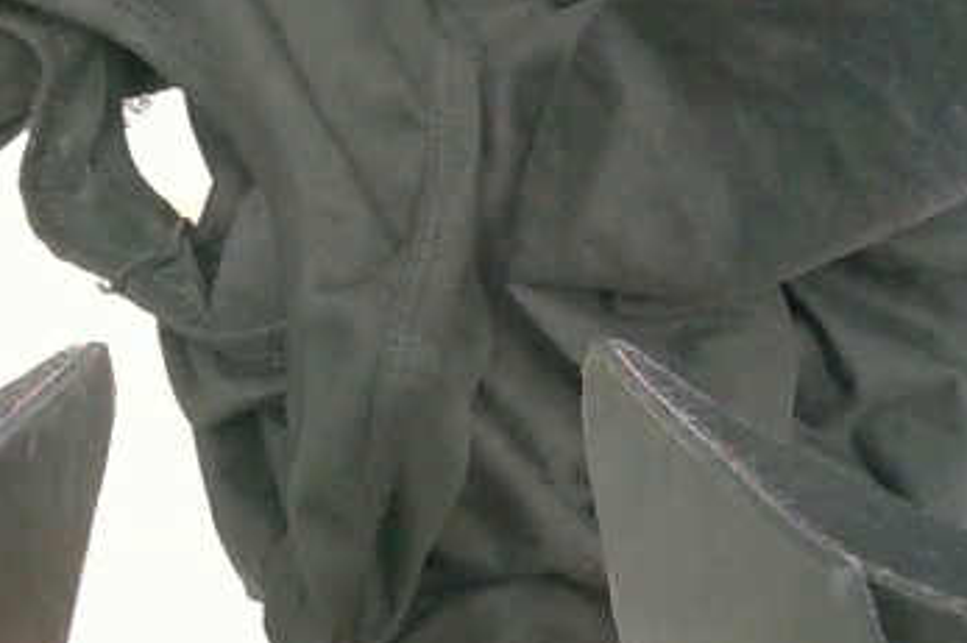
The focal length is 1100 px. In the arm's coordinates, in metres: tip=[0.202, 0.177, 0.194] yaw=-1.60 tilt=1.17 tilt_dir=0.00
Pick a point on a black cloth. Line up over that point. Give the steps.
Black cloth: at (829, 90)
Spot straight below the gripper: (385, 450)
Gap right in the image ≈ 0.081 m
Gap up in the image ≈ 0.053 m
Image right, in the arm's axes = (cos(yaw), sin(yaw)) = (cos(-1.60), sin(-1.60)) = (-0.029, -1.000)
Image up, in the arm's axes = (-sin(yaw), cos(yaw)) = (1.000, -0.029)
Move = gap right × image right + gap up × image up = 0.081 × (-0.029, -1.000) + 0.053 × (1.000, -0.029) = (0.051, -0.083) m
New position = tip + move = (0.202, 0.177) + (0.051, -0.083) = (0.253, 0.094) m
Length of the move = √(0.051² + (-0.083)²) = 0.097 m
Lined up before moving (within 0.02 m)? 0.097 ≥ 0.02, so no
